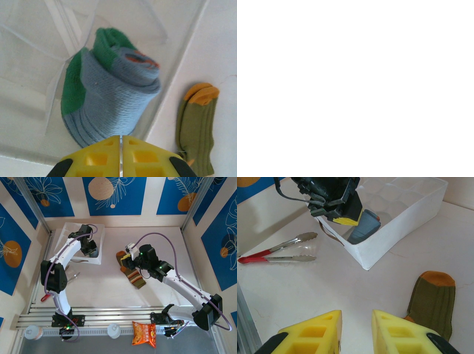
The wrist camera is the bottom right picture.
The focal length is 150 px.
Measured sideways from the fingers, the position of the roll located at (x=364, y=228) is 0.019 meters right.
